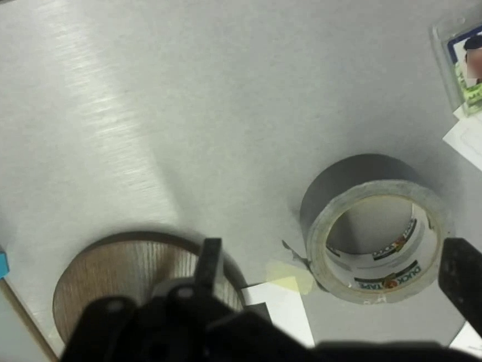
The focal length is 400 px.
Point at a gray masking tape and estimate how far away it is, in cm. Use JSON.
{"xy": [380, 277], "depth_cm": 32.0}
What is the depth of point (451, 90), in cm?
28.6
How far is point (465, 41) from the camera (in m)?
0.27
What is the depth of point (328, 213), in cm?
28.4
